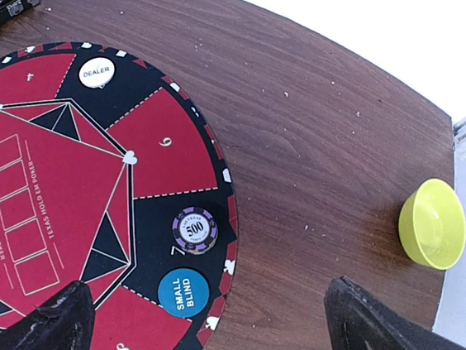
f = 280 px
How far in front of the end effector tip, along its axis, is the blue button?
(A) 4.3 inches (B) 16.4 inches (C) 8.4 inches
-> A
Please say distance from gripper finger tip until the yellow bowl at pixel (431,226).
(A) 7.8 inches (B) 2.3 inches (C) 4.2 inches (D) 14.3 inches
-> D
Tell me which way, left or right, the TCP should go for the blue button.
(A) right (B) left
-> B
